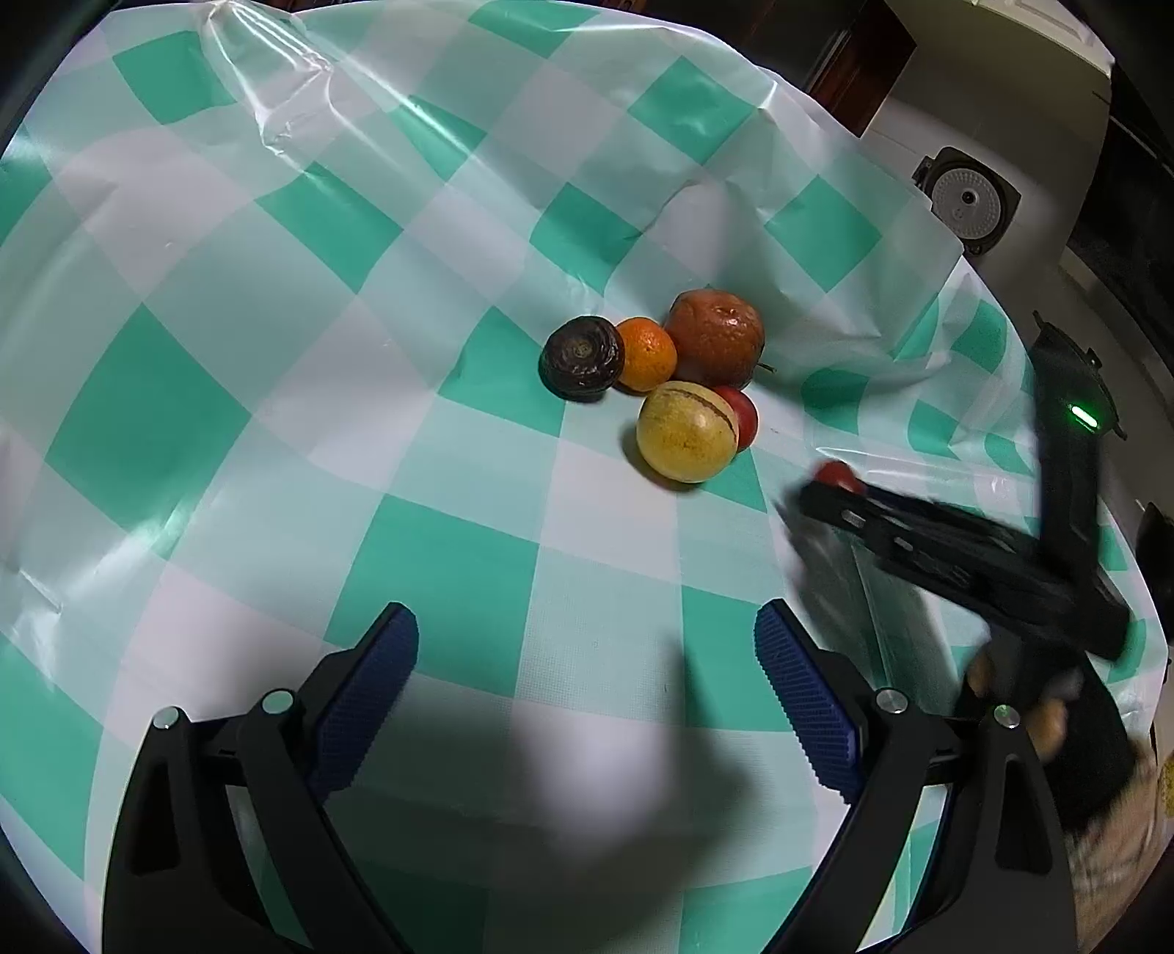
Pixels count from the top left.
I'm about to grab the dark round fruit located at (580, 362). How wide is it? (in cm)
Somewhere near 4.0 cm.

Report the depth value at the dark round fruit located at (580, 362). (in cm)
Maybe 20.8 cm.

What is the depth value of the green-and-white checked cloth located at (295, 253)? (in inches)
Approximately 4.6 in.

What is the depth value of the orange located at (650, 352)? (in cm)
The orange located at (650, 352) sits about 22.3 cm away.

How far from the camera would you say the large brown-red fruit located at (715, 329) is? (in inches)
I'd estimate 9.0 in.

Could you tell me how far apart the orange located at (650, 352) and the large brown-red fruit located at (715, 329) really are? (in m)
About 0.041 m.

